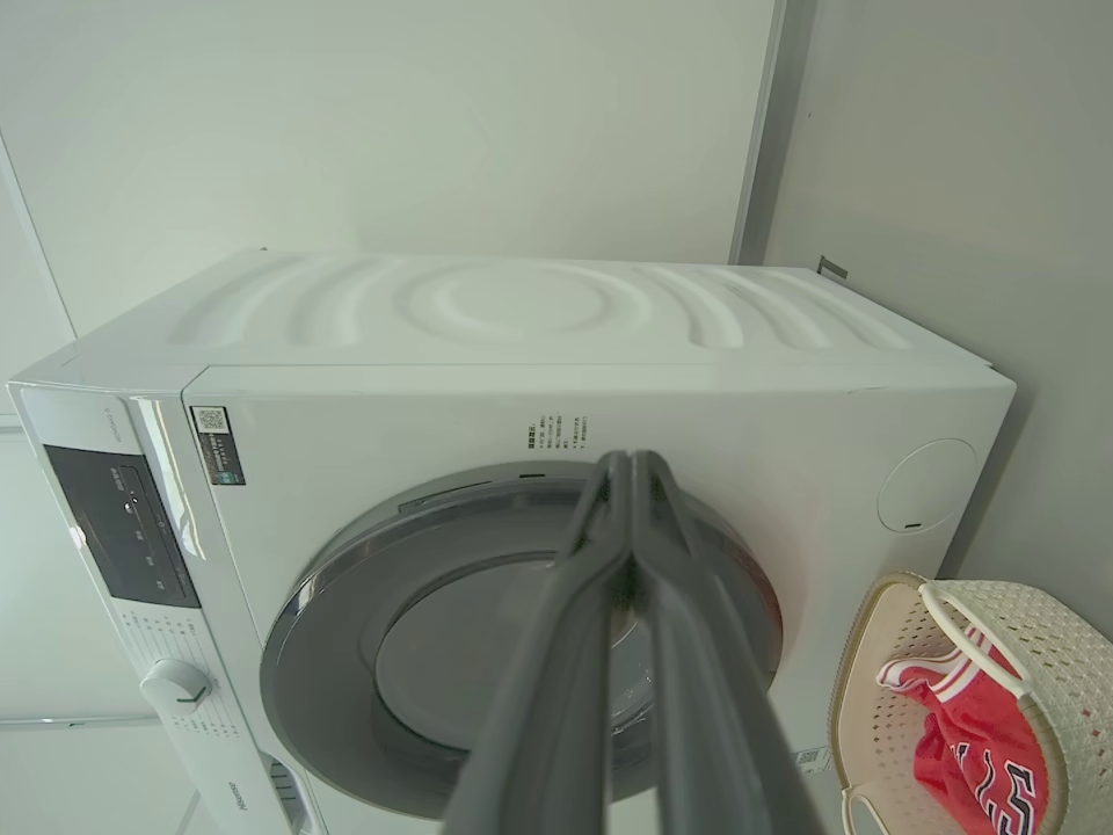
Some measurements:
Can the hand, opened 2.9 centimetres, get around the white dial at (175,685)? No
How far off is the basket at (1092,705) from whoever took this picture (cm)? 38 centimetres
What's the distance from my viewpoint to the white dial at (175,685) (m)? 0.49 metres
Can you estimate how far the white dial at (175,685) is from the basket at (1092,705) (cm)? 72 centimetres
